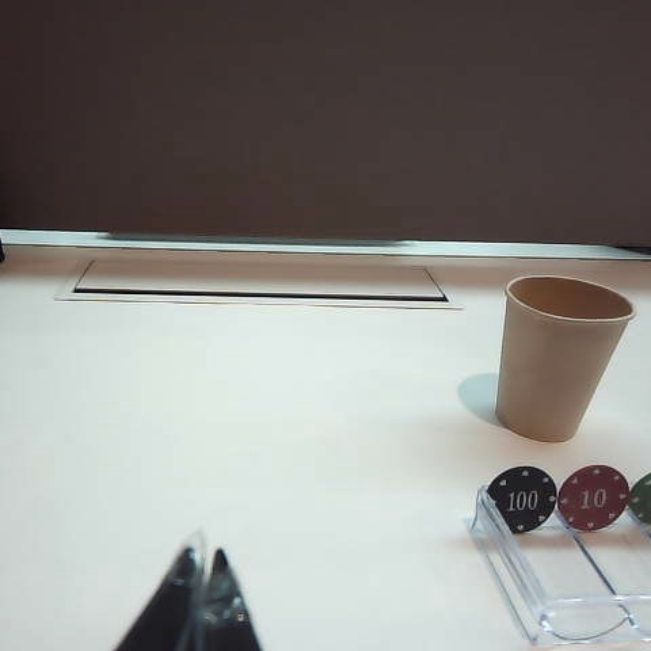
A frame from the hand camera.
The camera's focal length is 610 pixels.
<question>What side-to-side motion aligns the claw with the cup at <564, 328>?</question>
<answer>right 18.5 centimetres</answer>
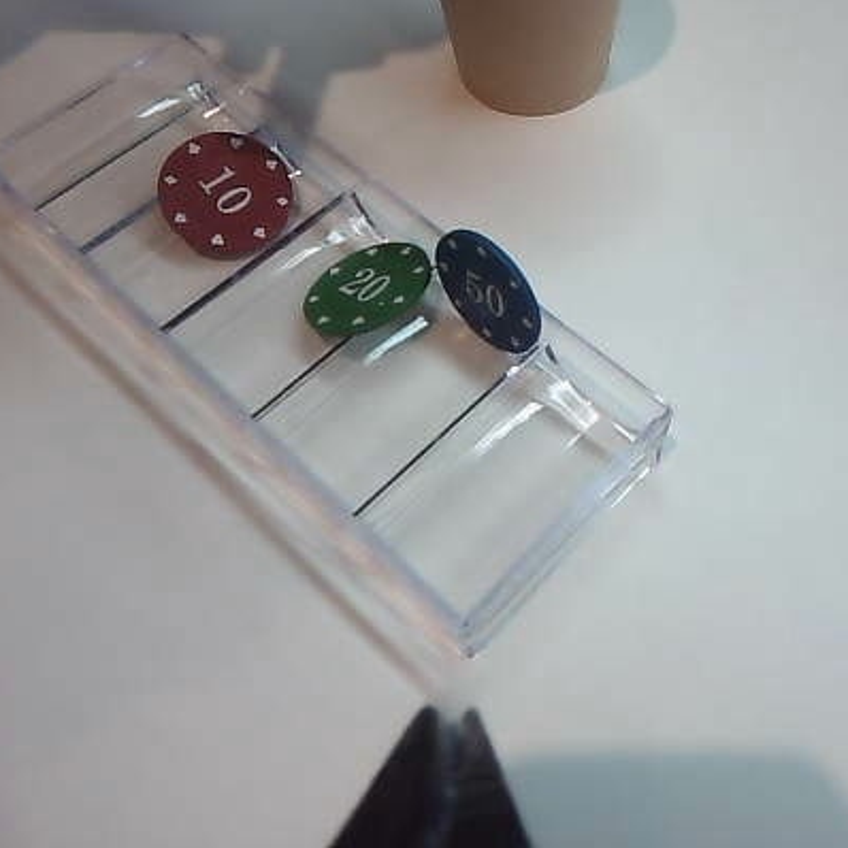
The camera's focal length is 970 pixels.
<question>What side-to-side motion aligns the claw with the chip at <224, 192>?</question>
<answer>left 9.1 centimetres</answer>
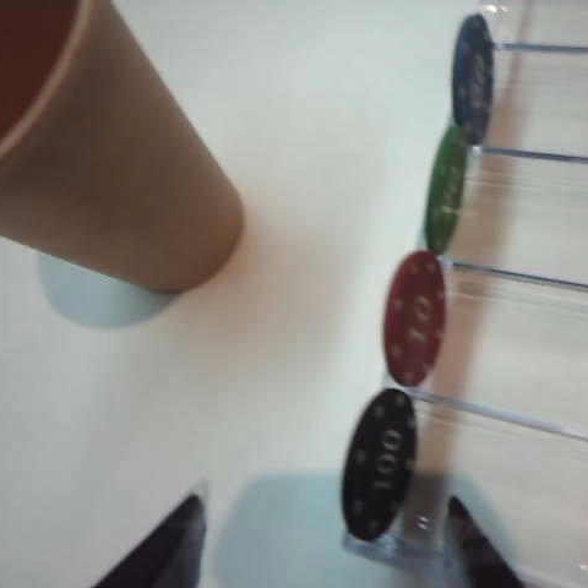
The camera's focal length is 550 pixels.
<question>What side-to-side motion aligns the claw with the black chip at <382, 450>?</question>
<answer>right 1.1 centimetres</answer>
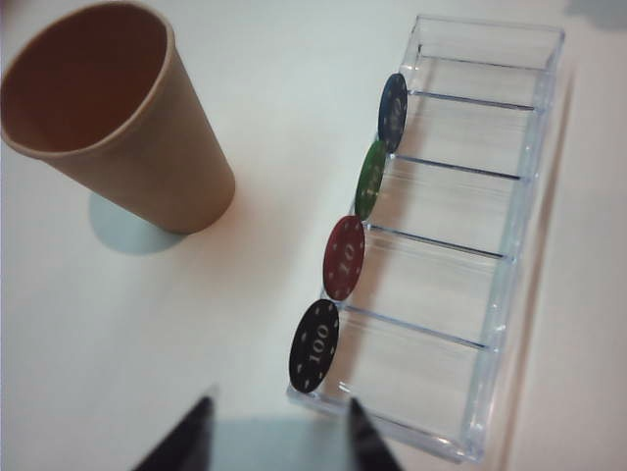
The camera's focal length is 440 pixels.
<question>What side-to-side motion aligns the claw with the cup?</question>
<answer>left 9.7 centimetres</answer>
